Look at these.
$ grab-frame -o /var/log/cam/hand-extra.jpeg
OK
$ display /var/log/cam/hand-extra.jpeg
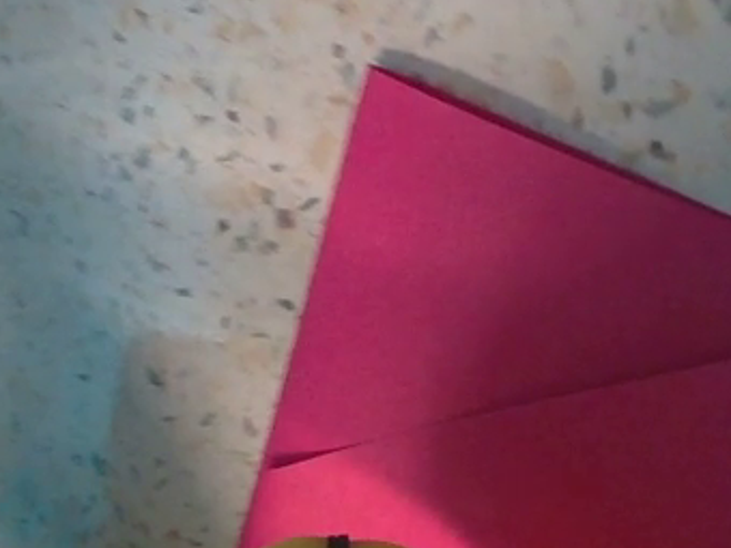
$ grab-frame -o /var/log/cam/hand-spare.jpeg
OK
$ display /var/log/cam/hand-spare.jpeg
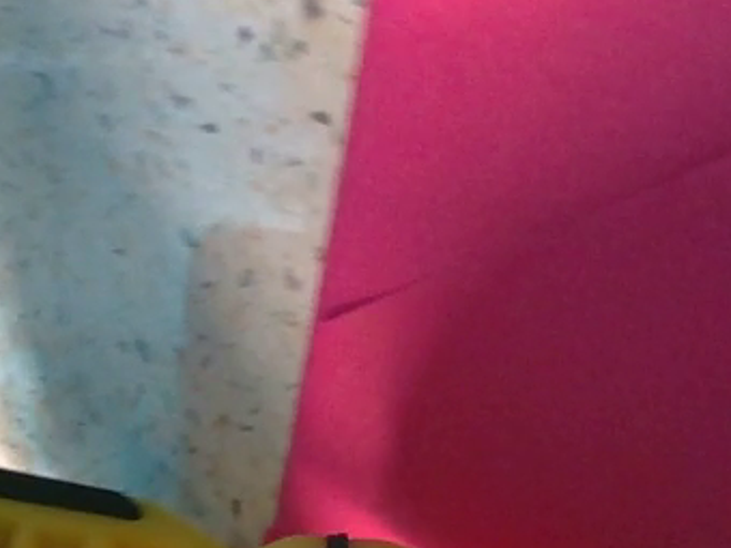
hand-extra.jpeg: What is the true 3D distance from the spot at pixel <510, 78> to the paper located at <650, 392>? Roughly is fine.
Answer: Around 4 cm.
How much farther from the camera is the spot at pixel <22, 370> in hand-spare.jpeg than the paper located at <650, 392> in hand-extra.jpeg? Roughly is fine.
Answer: 9 cm.
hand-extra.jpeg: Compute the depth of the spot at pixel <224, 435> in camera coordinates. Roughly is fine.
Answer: Around 13 cm.
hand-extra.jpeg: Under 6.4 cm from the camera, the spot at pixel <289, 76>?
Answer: No.
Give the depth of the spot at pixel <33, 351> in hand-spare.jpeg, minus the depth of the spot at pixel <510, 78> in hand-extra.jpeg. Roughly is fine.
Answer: 8 cm.
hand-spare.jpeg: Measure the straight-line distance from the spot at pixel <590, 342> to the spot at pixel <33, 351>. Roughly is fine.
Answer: Around 12 cm.
